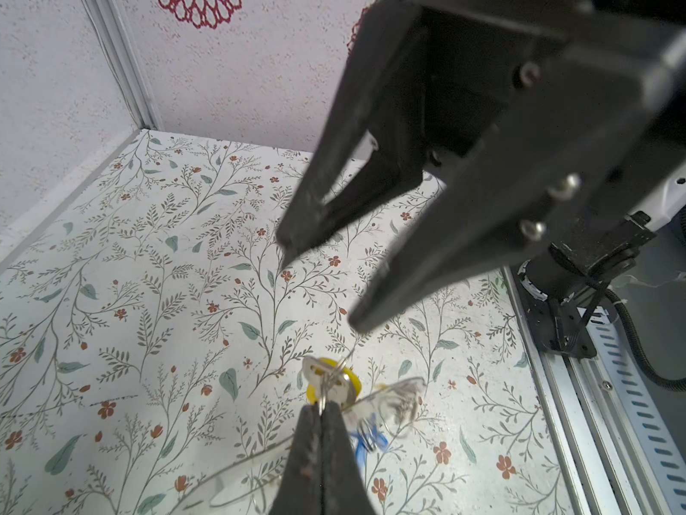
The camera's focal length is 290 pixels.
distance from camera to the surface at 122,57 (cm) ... 53.2
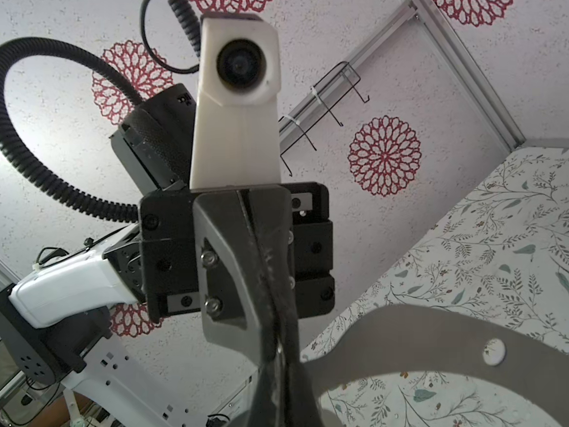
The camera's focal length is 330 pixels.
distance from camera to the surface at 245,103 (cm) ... 15.0
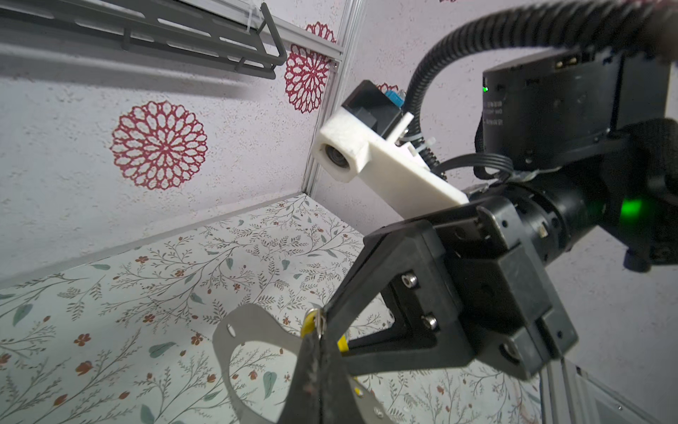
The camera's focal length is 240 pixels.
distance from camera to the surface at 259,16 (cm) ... 45.0
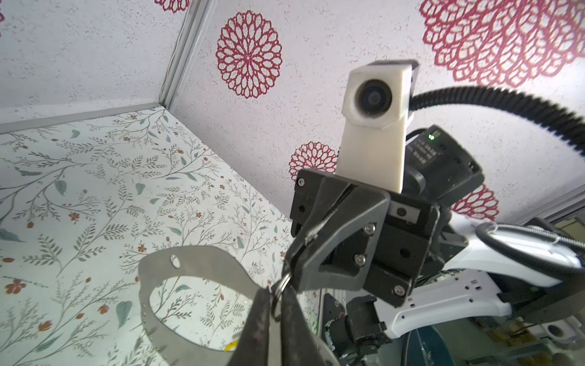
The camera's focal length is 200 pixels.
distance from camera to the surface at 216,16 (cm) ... 58.6
